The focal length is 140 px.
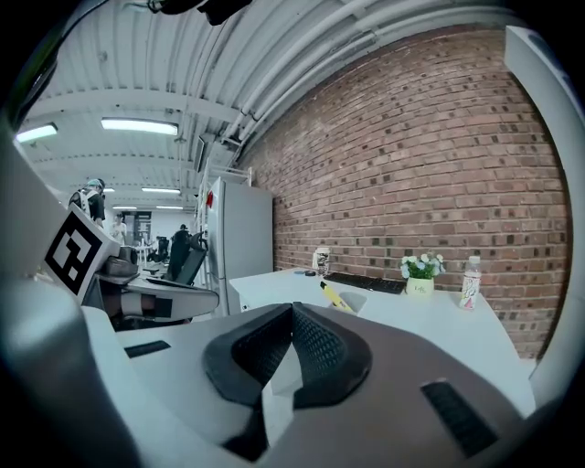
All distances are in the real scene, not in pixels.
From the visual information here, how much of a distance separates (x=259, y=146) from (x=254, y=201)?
1.108 meters

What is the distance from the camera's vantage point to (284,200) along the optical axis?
4.266 feet

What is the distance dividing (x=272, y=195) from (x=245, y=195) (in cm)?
37.2

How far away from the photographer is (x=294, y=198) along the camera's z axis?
1.190 meters

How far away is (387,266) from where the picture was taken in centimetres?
64.8

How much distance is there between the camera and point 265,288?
678mm

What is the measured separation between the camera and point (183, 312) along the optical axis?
0.108 metres

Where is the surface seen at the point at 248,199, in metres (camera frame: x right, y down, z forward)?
(-0.406, -0.317, 1.170)

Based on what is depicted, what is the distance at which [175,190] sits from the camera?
319.3 centimetres

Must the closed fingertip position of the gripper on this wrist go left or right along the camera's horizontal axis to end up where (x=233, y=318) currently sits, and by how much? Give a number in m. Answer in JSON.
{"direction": "left", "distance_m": 0.032}

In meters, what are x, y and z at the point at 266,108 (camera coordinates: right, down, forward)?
(-0.304, -1.401, 1.191)

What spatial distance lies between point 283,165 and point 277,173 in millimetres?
116

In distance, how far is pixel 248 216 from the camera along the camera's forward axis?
1.168 metres

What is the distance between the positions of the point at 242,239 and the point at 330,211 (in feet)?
2.423

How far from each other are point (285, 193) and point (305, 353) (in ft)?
4.276

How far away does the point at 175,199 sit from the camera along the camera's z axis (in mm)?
3704

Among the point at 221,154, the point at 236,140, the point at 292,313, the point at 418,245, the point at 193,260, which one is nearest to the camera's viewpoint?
the point at 292,313

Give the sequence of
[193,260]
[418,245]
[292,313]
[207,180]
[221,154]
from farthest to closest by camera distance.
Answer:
1. [221,154]
2. [207,180]
3. [193,260]
4. [418,245]
5. [292,313]

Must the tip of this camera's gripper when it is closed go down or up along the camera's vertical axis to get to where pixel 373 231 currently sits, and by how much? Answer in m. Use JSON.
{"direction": "up", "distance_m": 0.074}

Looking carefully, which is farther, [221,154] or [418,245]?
[221,154]

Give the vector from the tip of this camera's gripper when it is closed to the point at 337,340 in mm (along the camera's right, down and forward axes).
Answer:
(29, 0, -48)

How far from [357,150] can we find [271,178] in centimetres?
99.9

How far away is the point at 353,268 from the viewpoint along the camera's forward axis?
2.617 ft

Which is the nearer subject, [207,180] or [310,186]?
[310,186]

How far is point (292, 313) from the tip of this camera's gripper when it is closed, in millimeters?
12

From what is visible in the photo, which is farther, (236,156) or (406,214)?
(236,156)

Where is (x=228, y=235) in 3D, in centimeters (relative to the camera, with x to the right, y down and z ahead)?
(-52.6, -0.1, 104.1)
